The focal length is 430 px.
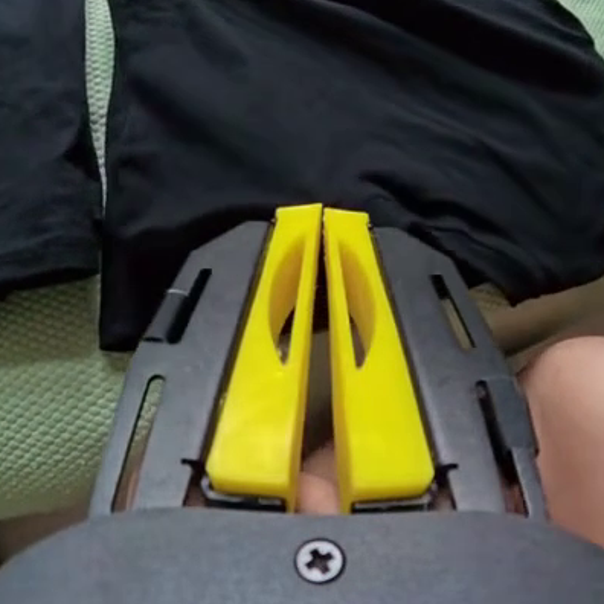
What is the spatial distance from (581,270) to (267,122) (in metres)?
0.303

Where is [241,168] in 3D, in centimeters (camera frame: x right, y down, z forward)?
(-4.5, -9.6, 29.9)

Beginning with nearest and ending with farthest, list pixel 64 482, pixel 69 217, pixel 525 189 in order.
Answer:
pixel 69 217
pixel 64 482
pixel 525 189

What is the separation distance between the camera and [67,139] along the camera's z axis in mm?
250

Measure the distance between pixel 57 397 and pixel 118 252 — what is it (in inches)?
4.33

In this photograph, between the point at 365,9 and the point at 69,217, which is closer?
the point at 69,217

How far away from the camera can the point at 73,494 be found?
0.960 feet

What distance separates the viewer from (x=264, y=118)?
0.307 m

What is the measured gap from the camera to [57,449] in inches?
10.68

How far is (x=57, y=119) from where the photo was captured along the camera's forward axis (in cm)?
25.3

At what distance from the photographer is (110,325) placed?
27.0cm

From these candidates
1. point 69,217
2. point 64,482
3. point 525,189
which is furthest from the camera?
point 525,189

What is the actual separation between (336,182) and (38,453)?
0.296m

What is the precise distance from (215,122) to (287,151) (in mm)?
59

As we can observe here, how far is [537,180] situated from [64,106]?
15.39 inches

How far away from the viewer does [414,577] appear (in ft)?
0.169

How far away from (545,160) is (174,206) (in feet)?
1.063

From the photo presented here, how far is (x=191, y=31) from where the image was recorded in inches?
11.92

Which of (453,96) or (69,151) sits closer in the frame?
(69,151)

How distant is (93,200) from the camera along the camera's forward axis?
0.268 m

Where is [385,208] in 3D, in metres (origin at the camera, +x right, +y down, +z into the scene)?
(0.061, -0.068, 0.302)

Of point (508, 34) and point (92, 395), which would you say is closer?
point (92, 395)

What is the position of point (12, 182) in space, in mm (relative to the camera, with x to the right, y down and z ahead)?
(-196, -73, 243)
